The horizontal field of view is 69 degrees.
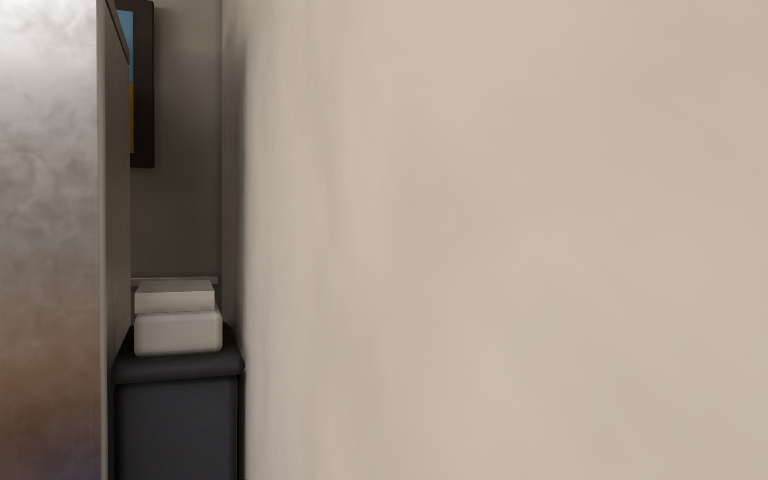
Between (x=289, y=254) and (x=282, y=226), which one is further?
(x=282, y=226)

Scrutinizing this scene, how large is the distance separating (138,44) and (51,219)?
1263 millimetres

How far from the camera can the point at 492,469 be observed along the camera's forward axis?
336 millimetres

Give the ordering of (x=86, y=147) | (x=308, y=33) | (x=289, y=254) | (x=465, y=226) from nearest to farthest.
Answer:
(x=465, y=226)
(x=308, y=33)
(x=289, y=254)
(x=86, y=147)

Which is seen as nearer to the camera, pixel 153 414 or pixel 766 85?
pixel 766 85

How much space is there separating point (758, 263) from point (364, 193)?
417mm

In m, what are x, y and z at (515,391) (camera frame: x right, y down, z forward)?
(0.073, 0.085, 0.313)

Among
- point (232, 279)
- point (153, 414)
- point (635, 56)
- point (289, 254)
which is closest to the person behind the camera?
point (635, 56)

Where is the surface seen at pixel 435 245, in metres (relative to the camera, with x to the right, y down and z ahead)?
(0.038, 0.004, 0.411)

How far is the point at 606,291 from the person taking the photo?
0.807ft

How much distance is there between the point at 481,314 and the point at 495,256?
0.040 meters

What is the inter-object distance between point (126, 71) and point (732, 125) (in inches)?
81.78

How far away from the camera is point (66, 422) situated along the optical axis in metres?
1.385

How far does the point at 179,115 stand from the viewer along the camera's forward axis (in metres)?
2.466

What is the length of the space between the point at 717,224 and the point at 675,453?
3.46 inches

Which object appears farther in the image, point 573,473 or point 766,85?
point 573,473

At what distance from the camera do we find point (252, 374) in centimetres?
146.3

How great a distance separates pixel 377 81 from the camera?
0.532 metres

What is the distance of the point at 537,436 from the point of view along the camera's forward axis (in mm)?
294

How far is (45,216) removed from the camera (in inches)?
53.13

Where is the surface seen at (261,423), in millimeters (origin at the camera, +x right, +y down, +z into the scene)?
(-284, 426, 1301)

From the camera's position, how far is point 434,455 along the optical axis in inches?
16.27

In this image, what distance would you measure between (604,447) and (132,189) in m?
2.488
